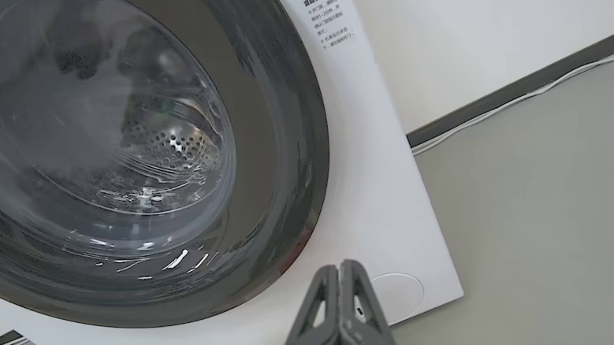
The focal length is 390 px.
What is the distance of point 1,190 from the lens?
488mm

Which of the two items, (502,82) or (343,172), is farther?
(502,82)

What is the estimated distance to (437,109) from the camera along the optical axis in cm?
110.4

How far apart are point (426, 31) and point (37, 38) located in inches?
33.34

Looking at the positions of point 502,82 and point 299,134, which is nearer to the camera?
point 299,134

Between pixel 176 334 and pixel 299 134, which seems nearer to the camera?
pixel 299 134

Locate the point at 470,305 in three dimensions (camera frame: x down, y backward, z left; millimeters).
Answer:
(219, -602, -272)

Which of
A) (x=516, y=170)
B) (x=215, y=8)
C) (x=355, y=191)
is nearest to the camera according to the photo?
(x=215, y=8)

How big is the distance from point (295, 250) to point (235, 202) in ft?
0.34

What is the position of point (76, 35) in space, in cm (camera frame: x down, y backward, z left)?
(-13.7, -43.3, 23.3)

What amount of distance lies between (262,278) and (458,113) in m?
0.83

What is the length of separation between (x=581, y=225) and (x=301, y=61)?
0.57 metres

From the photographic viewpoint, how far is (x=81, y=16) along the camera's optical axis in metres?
0.42

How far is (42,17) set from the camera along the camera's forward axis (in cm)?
41.3

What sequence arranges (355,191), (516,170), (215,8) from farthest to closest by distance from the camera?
(516,170) > (355,191) > (215,8)

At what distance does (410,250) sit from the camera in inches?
23.18

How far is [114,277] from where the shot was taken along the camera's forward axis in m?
0.51

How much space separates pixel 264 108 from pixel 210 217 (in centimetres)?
16.2

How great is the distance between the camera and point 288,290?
1.953 ft

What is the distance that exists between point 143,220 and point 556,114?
0.97 meters

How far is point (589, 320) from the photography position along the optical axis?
19.09 inches

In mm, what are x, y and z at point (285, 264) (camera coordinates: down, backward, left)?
(124, -516, 29)

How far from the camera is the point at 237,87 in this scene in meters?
0.42
